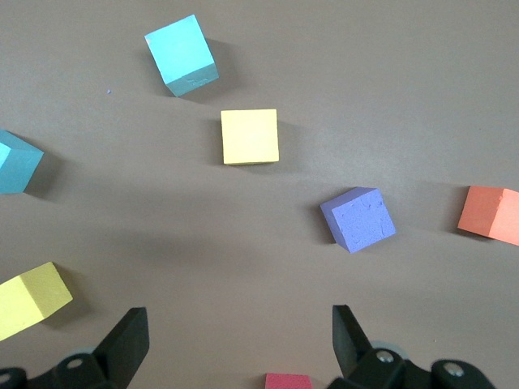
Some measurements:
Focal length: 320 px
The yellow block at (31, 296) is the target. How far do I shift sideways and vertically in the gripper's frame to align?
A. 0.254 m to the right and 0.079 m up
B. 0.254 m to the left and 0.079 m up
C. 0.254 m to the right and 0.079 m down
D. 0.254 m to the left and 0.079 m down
D
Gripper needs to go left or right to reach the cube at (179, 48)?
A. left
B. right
A
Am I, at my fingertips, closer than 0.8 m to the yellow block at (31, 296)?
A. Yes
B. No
A
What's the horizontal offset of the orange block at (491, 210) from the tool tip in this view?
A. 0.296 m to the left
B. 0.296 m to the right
B
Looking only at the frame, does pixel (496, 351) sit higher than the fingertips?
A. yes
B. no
B
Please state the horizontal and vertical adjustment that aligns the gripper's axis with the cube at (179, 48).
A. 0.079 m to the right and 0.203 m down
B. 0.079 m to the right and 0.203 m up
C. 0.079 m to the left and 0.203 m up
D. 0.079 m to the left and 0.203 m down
C
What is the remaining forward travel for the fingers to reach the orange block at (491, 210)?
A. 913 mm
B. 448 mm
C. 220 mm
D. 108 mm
C
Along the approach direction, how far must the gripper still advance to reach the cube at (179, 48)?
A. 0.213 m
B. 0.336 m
A
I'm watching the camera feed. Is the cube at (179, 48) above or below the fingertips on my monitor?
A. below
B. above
B
